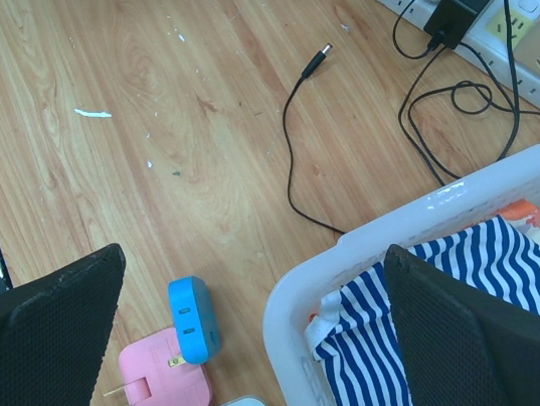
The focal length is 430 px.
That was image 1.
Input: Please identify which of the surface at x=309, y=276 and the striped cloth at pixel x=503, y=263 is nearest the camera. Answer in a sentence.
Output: Between the surface at x=309, y=276 and the striped cloth at pixel x=503, y=263, the lens is nearest to the surface at x=309, y=276.
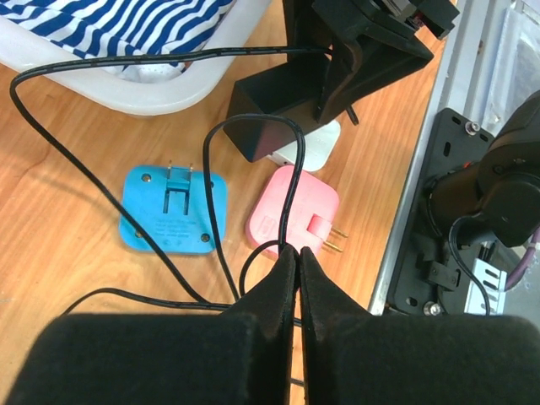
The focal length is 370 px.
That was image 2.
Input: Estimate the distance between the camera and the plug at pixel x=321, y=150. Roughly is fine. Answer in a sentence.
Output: The z-distance from the camera to the plug at pixel x=321, y=150 is 28 cm.
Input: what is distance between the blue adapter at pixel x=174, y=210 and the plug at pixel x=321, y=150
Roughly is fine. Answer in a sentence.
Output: The distance of the blue adapter at pixel x=174, y=210 from the plug at pixel x=321, y=150 is about 12 cm.
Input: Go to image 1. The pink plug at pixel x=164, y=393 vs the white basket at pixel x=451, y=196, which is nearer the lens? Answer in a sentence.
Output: Between the pink plug at pixel x=164, y=393 and the white basket at pixel x=451, y=196, the one more in the foreground is the white basket.
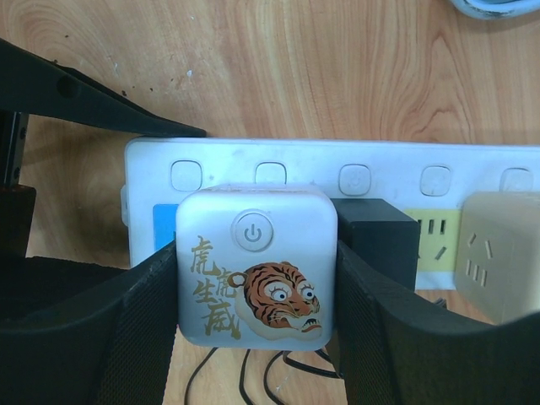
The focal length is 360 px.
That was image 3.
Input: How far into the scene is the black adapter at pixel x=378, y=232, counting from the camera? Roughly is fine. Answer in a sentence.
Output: Along the camera's viewing axis, the black adapter at pixel x=378, y=232 is 14 cm out.
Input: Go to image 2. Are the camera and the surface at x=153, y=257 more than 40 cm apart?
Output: Nope.
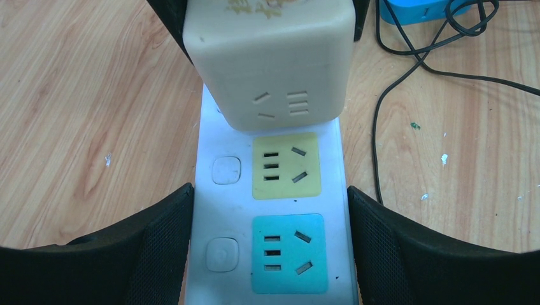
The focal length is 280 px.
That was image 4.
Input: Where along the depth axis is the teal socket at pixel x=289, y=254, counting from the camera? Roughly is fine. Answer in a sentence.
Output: The depth of the teal socket at pixel x=289, y=254 is 12 cm.
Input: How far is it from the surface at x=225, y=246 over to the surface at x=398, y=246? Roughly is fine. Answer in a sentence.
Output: A straight line from the surface at x=225, y=246 to the surface at x=398, y=246 would be 7 cm long.
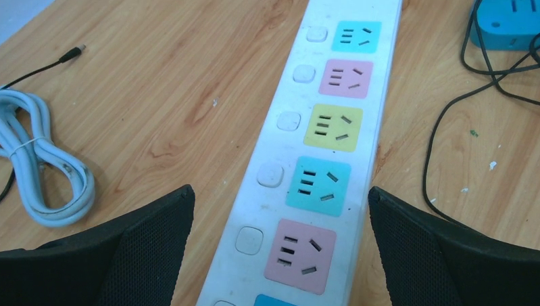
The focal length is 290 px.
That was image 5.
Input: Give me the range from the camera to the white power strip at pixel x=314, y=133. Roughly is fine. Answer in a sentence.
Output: Seen from the camera, the white power strip at pixel x=314, y=133 lies at a depth of 19 cm.
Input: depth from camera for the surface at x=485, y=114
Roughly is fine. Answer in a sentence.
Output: The estimated depth of the surface at x=485, y=114 from the camera is 20 cm.
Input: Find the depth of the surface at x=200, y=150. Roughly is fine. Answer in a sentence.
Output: The surface at x=200, y=150 appears at a camera distance of 25 cm.
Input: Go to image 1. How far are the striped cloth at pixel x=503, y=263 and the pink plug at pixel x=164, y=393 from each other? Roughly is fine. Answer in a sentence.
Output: From the striped cloth at pixel x=503, y=263 to the pink plug at pixel x=164, y=393 it is 25 cm.
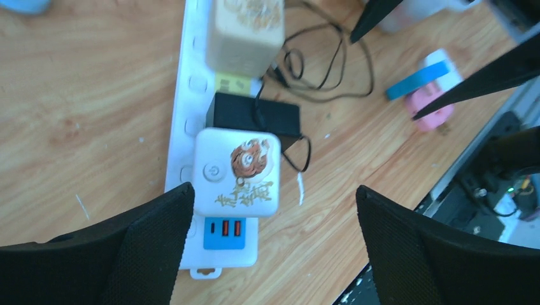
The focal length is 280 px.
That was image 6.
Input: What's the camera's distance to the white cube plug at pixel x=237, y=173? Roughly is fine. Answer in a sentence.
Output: The white cube plug at pixel x=237, y=173 lies at roughly 18 cm from the camera.
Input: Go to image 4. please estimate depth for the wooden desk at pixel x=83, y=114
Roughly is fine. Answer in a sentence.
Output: The distance between the lens and the wooden desk at pixel x=83, y=114 is 21 cm.
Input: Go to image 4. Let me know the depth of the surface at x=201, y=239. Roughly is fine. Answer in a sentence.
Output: Measured from the camera, the surface at x=201, y=239 is 13 cm away.
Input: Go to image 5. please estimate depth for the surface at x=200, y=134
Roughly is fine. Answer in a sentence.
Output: The range from the camera to the surface at x=200, y=134 is 25 cm.
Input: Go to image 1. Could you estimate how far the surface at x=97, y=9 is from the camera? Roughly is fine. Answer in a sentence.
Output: The surface at x=97, y=9 sits 41 cm from the camera.
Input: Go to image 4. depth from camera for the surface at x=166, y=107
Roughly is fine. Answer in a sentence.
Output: The surface at x=166, y=107 lies at roughly 20 cm from the camera.
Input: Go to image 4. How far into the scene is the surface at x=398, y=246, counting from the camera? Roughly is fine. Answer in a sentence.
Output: The camera is separated from the surface at x=398, y=246 by 9 cm.
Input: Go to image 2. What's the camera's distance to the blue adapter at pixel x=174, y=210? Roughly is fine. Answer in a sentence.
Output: Measured from the camera, the blue adapter at pixel x=174, y=210 is 24 cm away.
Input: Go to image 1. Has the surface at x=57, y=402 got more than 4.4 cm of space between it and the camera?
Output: Yep.
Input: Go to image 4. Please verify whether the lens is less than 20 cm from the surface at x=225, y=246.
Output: Yep.
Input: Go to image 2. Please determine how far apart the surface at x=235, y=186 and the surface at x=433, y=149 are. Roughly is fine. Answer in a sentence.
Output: The actual distance between the surface at x=235, y=186 and the surface at x=433, y=149 is close to 19 cm.
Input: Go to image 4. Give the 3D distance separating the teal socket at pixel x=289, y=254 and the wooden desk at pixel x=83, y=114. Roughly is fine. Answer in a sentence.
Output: From the teal socket at pixel x=289, y=254 to the wooden desk at pixel x=83, y=114 it is 20 cm.
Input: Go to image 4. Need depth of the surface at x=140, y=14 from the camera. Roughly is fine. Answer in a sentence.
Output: From the lens, the surface at x=140, y=14 is about 24 cm away.
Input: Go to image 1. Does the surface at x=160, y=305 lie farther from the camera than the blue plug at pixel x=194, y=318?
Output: Yep.
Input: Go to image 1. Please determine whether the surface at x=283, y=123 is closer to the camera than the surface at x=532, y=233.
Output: Nope.
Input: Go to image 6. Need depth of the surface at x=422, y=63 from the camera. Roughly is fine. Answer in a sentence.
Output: From the lens, the surface at x=422, y=63 is about 40 cm away.
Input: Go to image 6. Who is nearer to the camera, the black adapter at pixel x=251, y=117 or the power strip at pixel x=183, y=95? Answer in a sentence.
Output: For the black adapter at pixel x=251, y=117 versus the power strip at pixel x=183, y=95, closer to the camera is the black adapter.
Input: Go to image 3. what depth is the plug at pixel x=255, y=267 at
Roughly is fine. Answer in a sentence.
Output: The depth of the plug at pixel x=255, y=267 is 12 cm.
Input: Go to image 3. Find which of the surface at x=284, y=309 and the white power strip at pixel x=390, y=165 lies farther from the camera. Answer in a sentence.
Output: Between the surface at x=284, y=309 and the white power strip at pixel x=390, y=165, the more distant from the lens is the white power strip at pixel x=390, y=165.
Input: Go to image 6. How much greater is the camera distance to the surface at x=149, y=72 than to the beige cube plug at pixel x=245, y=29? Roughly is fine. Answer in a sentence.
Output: With the beige cube plug at pixel x=245, y=29 set to zero depth, the surface at x=149, y=72 sits at 6 cm.
